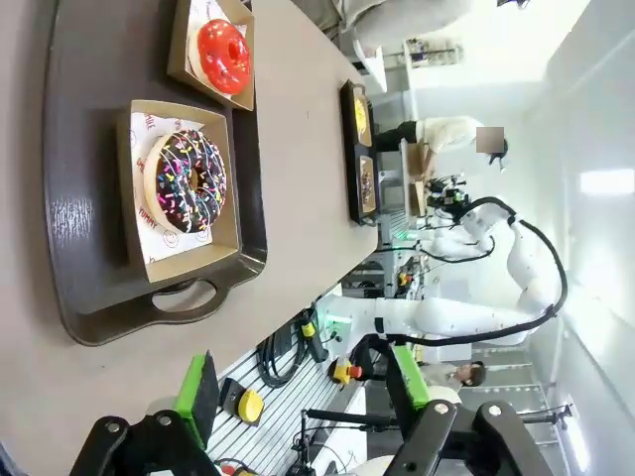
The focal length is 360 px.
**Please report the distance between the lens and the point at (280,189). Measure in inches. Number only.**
22.2

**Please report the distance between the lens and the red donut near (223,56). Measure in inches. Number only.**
13.5

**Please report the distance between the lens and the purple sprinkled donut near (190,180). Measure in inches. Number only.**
11.9

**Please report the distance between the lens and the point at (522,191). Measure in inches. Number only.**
167.1

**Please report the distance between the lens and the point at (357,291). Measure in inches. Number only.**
108.2

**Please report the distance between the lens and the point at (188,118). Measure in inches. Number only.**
12.7

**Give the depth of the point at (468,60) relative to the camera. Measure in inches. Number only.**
160.8

